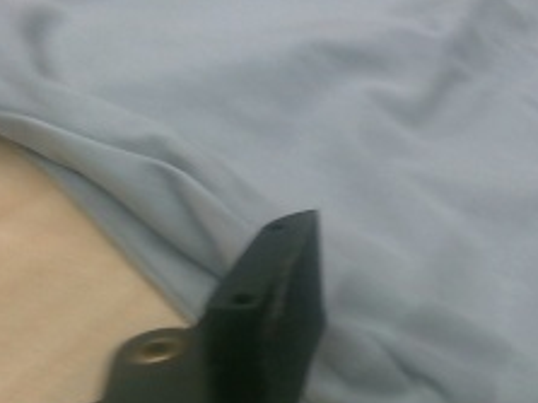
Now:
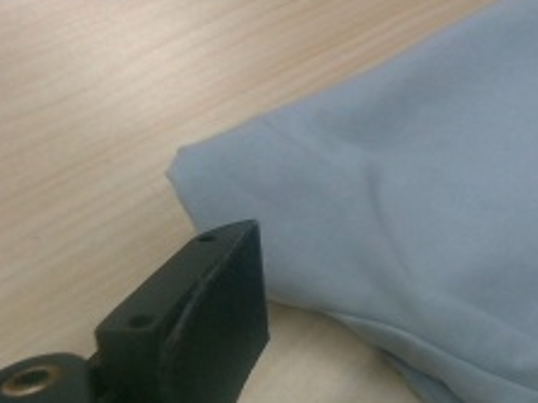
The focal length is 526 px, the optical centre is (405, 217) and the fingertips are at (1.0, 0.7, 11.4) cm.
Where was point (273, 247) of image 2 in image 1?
out of view
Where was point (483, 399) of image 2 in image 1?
[100, 167]
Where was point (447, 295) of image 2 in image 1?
[85, 93]
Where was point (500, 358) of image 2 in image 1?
[116, 132]
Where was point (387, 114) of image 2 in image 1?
out of view
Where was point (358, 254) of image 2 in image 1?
out of view
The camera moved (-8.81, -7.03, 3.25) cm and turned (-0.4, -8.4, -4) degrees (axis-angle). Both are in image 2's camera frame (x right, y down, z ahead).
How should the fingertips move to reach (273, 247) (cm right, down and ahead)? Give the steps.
Same point in image 1: out of view, so can't triangulate
Depth ≈ 14.4 cm
Right of the camera = (x - centre x) · depth / focal length = (273 - 405) · 14.4 / 526 = -3.6 cm
Down from the camera = (y - centre y) · depth / focal length = (247 - 217) · 14.4 / 526 = 0.8 cm
From the fingertips = (right, down, depth) - fingertips = (-3.6, 0.8, 14.4) - (1.0, 0.7, 11.4) = (-4.6, 0.1, 3.0) cm
If I closed now, would that point be between the fingertips? no
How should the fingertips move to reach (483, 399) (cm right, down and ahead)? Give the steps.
Same point in image 1: (100, 167)
Lens distortion: small
With the camera's turn undone = (100, 167) rotated by (0.4, 8.4, 4) degrees = (199, 150)
Disparity in x = 199 - 483 = -284 px
Pixels from centre = 199 - 405 = -206 px
Depth = (focal length · move right - pixels from centre · move ahead) / disparity = (526 · (-8.81) - (-206) · 3.25) / (-284) = (-4634.06 - (-669.5)) / (-284) = -3964.56 / (-284) = 14.0 cm
Right of the camera = (x - centre x) · depth / focal length = (483 - 405) · 14.0 / 526 = 2.1 cm
Down from the camera = (y - centre y) · depth / focal length = (399 - 217) · 14.0 / 526 = 4.8 cm
From the fingertips = (right, down, depth) - fingertips = (2.1, 4.8, 14.0) - (1.0, 0.7, 11.4) = (1.1, 4.1, 2.6) cm
If I closed now, would that point be between the fingertips? no
